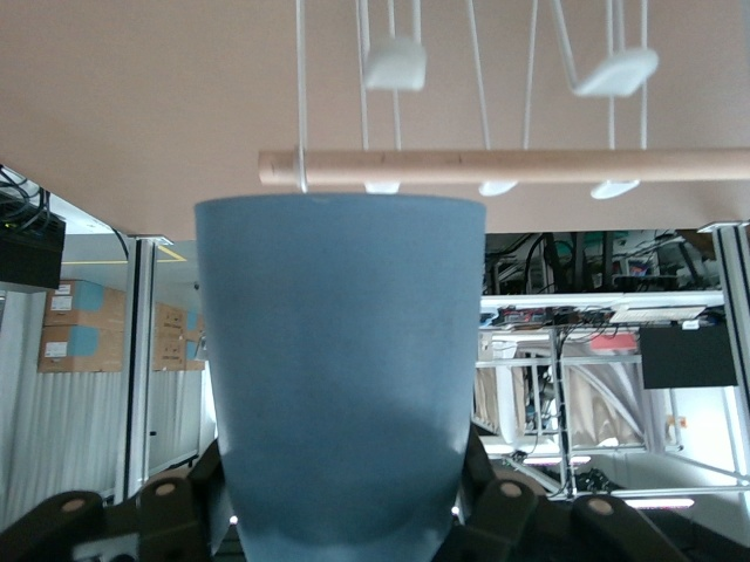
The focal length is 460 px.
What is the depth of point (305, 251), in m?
0.091
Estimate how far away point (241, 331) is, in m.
0.100
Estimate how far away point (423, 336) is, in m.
0.102
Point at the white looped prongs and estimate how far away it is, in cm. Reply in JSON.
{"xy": [394, 61], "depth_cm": 20.9}
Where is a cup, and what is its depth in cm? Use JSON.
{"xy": [341, 375], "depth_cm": 9.8}
